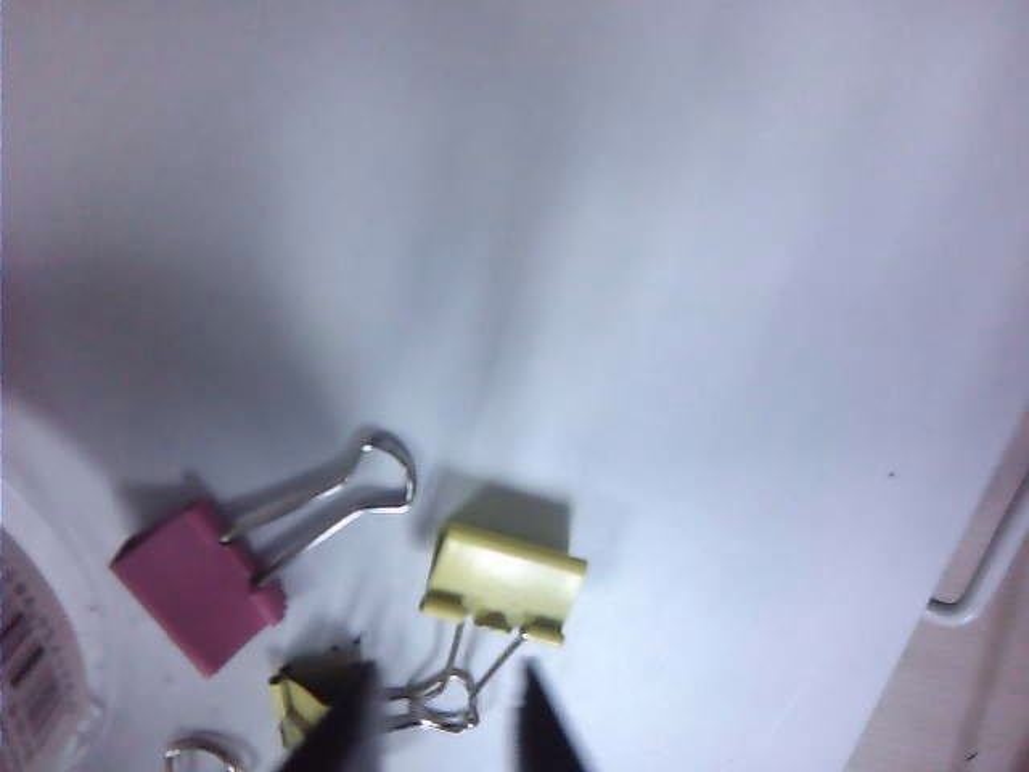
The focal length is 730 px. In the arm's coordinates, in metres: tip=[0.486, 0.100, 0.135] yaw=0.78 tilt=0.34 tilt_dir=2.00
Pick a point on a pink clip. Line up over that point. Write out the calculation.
Pink clip: pixel (201, 586)
Where the gripper would land: (452, 560)
Offset right in the picture ≈ -0.043 m
Offset up in the picture ≈ -0.005 m
Picture right, in the arm's axes = (cos(yaw), sin(yaw)) = (cos(0.78), sin(0.78)) = (0.711, 0.703)
Picture up, in the arm's axes = (-sin(yaw), cos(yaw)) = (-0.703, 0.711)
Move = offset right * picture right + offset up * picture up = -0.043 * (0.711, 0.703) + (-0.005) * (-0.703, 0.711) = (-0.027, -0.034) m
New position = tip + move = (0.486, 0.100) + (-0.027, -0.034) = (0.459, 0.066) m
Distance to move = sqrt((-0.027)^2 + (-0.034)^2) = 0.043 m
Lined up before moving (within 0.02 m)? 0.043 >= 0.02, so no
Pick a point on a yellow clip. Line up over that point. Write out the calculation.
Yellow clip: pixel (504, 583)
Where the gripper would land: (452, 560)
Offset right in the picture ≈ 0.008 m
Offset up in the picture ≈ -0.005 m
Picture right, in the arm's axes = (cos(yaw), sin(yaw)) = (cos(0.78), sin(0.78)) = (0.711, 0.703)
Picture up, in the arm's axes = (-sin(yaw), cos(yaw)) = (-0.703, 0.711)
Move = offset right * picture right + offset up * picture up = 0.008 * (0.711, 0.703) + (-0.005) * (-0.703, 0.711) = (0.009, 0.002) m
New position = tip + move = (0.486, 0.100) + (0.009, 0.002) = (0.495, 0.102) m
Distance to move = sqrt(0.009^2 + 0.002^2) = 0.009 m
Lined up before moving (within 0.02 m)? 0.009 < 0.02, so yes
